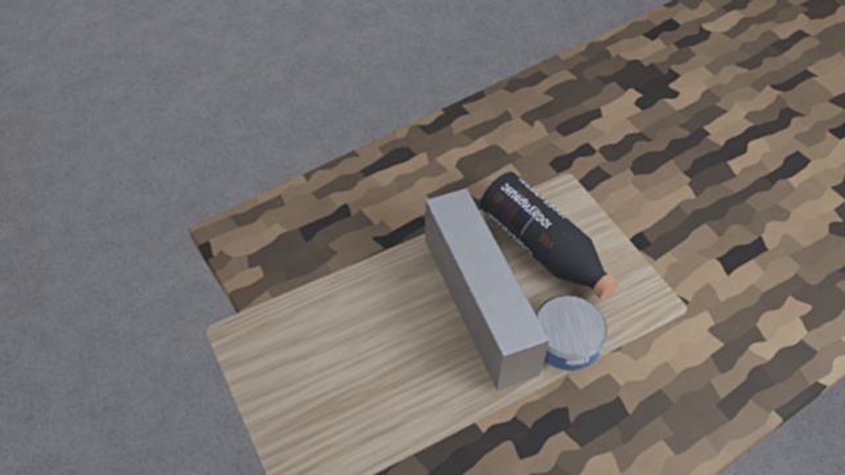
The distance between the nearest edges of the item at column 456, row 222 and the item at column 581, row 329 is 8 millimeters.
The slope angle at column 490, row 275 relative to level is 0°.
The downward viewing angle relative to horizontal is 53°.
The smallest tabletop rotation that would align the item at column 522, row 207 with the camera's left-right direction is 51°.
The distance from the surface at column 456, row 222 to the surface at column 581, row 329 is 190 millimeters.
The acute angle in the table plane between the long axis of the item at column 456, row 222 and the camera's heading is 21°.
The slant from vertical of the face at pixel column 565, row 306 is 90°.
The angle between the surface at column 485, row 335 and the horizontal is 89°.
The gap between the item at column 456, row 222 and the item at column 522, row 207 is 28 millimeters.
